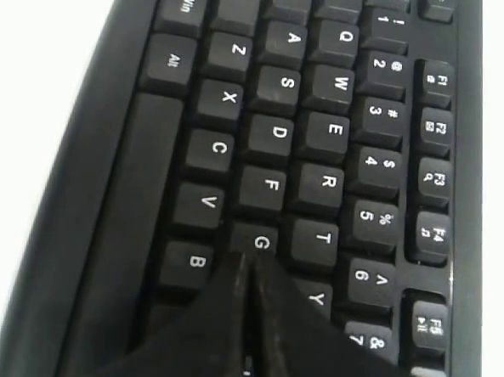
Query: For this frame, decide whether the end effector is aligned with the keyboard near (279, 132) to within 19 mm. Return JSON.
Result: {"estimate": false}
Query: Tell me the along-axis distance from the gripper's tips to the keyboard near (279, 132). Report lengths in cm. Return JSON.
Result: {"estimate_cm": 3.7}
